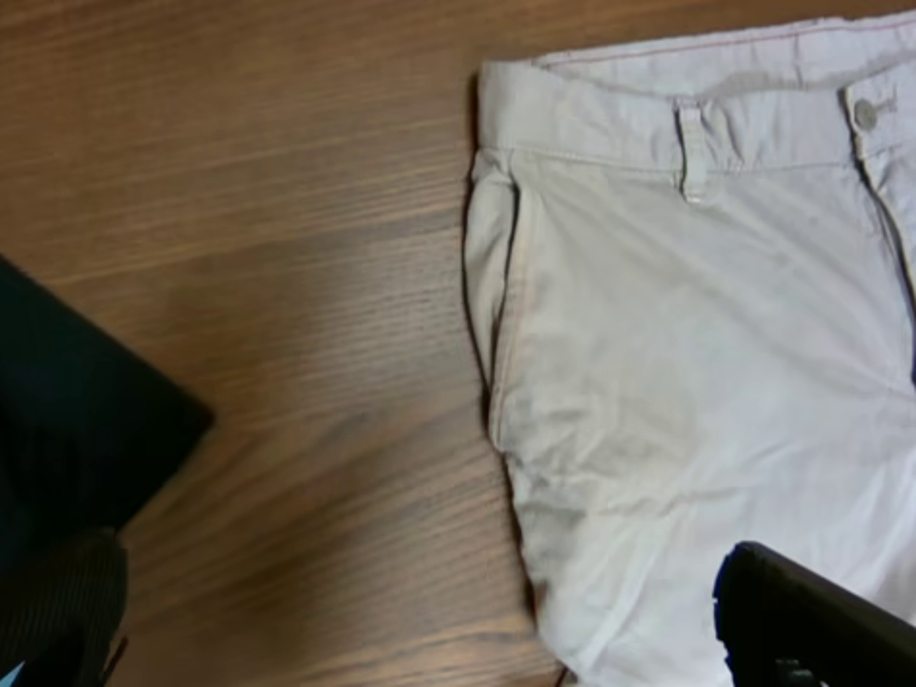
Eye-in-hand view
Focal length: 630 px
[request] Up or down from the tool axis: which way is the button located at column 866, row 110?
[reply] Up
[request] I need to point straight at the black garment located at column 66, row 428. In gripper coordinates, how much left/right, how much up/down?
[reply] Left: 6.7 inches; down: 3.7 inches
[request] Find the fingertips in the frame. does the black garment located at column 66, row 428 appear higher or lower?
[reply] Higher
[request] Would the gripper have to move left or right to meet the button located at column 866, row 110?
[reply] Right
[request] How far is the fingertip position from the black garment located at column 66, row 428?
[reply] About 10.3 inches
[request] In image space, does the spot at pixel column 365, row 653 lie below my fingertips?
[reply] Yes
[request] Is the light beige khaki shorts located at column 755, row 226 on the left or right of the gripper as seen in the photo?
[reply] Right
